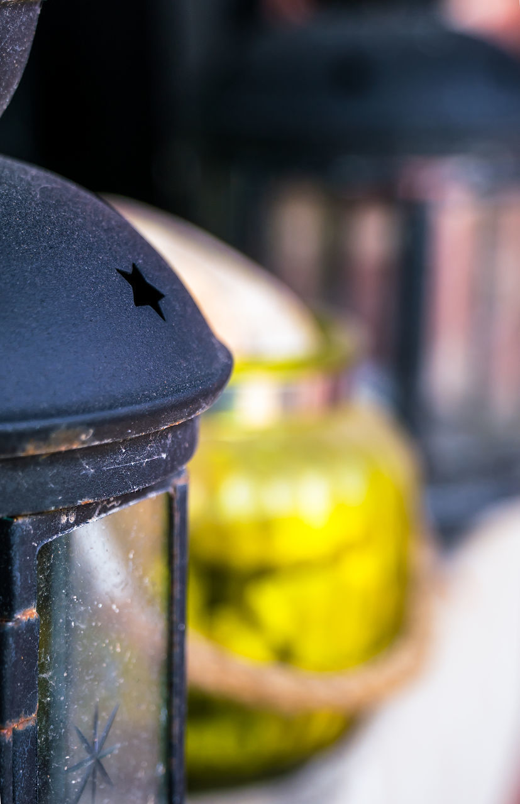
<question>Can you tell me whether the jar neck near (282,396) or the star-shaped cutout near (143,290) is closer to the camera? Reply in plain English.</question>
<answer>Measured from the camera, the closer of the jar neck near (282,396) and the star-shaped cutout near (143,290) is the star-shaped cutout.</answer>
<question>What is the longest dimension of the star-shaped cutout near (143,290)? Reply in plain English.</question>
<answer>A ruler laid along the star-shaped cutout near (143,290) would read about 1.9cm.</answer>
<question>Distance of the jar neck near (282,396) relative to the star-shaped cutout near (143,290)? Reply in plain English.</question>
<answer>Between the star-shaped cutout near (143,290) and the jar neck near (282,396), the distance is 21.8cm.</answer>
